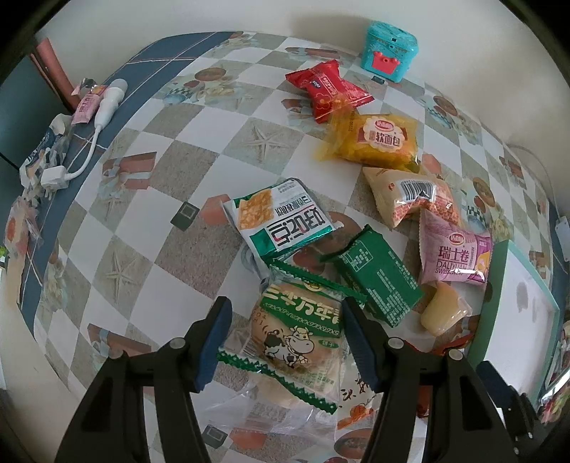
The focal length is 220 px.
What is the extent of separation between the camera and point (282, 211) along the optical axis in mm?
157

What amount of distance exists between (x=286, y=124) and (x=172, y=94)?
7.35 inches

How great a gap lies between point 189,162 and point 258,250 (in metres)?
0.130

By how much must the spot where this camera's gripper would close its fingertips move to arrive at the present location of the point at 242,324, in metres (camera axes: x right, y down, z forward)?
(-0.032, 0.028, 0.031)

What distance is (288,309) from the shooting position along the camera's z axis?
10.4cm

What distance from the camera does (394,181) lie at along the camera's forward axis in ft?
0.514

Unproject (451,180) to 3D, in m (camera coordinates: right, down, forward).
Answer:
(0.205, -0.079, 0.202)

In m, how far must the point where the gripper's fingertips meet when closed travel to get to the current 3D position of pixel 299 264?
0.050

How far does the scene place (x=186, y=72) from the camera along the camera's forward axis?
247 millimetres

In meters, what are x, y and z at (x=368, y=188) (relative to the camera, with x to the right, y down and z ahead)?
(0.081, -0.054, 0.195)

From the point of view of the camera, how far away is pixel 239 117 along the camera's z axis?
0.215 meters

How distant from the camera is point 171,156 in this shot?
20.1cm

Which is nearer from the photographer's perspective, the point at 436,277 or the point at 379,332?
the point at 379,332

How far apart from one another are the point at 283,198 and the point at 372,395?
0.553 ft

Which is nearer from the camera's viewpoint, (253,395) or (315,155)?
(253,395)

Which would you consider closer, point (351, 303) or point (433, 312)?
point (351, 303)

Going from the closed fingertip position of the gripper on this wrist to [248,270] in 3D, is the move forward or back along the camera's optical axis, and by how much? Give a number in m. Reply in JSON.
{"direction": "forward", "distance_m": 0.042}

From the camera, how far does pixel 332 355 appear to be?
0.092 metres

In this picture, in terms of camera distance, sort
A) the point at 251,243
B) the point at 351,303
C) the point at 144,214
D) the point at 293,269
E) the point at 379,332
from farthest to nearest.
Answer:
1. the point at 144,214
2. the point at 251,243
3. the point at 293,269
4. the point at 351,303
5. the point at 379,332

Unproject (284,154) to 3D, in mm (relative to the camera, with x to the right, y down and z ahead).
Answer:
(1, -88, 202)

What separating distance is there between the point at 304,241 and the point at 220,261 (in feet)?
0.236

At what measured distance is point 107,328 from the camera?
5.97 inches

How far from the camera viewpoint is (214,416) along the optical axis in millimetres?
136

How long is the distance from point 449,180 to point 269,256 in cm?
23.5

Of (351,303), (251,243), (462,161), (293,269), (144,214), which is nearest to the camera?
(351,303)

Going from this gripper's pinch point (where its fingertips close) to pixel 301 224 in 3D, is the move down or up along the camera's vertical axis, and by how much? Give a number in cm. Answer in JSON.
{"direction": "up", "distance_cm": 4.9}

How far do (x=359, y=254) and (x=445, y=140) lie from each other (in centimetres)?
24.2
